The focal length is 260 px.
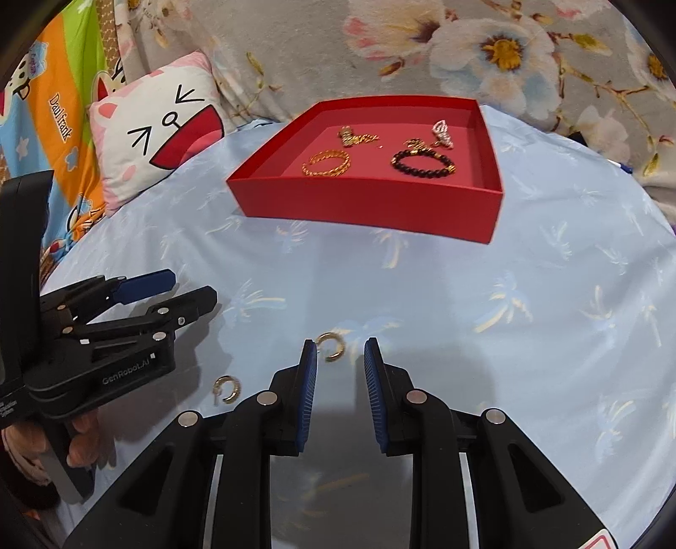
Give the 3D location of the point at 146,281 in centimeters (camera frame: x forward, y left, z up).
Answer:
(16.2, 14.8, 0.2)

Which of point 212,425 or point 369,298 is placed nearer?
point 212,425

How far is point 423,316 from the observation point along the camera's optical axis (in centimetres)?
15.2

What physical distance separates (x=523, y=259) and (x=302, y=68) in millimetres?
505

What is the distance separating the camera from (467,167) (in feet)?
0.79

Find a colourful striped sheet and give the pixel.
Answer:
(55, 106)

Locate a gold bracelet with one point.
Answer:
(326,164)

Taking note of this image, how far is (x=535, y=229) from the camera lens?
182 millimetres

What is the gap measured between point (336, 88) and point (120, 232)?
1.573ft

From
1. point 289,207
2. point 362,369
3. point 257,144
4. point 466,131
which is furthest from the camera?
point 257,144

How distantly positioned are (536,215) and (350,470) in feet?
0.83

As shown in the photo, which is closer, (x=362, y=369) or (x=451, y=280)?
(x=362, y=369)

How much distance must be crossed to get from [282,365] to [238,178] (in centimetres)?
17.5

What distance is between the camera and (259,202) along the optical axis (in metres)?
0.23

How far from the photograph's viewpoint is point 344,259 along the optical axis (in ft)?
0.63

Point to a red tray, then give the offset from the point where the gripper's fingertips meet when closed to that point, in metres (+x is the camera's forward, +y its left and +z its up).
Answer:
(368, 207), offset (0.068, -0.021, 0.096)

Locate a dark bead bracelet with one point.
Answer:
(423, 164)

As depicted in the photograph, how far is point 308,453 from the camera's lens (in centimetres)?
10.9

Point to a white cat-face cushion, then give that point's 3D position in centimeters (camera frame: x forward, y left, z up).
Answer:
(161,131), at (39.1, 38.0, 32.5)

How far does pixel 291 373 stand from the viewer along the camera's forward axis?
0.09 m

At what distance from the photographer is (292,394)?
82 mm

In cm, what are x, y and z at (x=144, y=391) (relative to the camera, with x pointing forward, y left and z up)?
(13.9, 14.1, -7.8)
